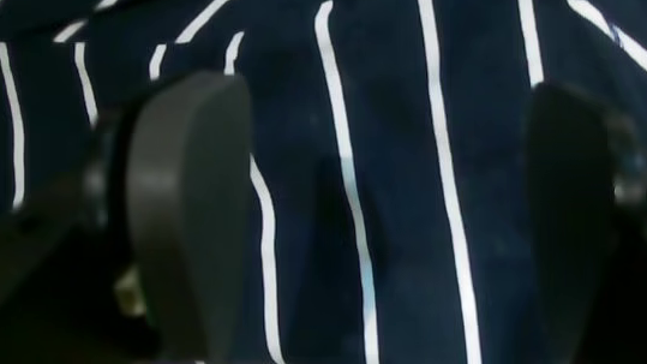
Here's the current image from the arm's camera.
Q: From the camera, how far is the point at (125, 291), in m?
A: 0.087
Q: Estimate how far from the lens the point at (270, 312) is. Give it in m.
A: 0.196
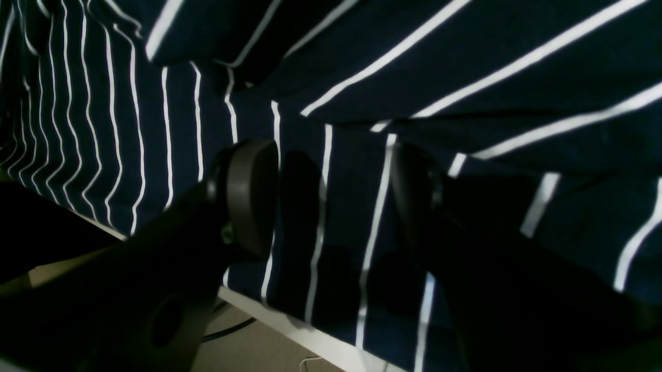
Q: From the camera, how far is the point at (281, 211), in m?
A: 0.125
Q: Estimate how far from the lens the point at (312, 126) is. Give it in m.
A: 0.111
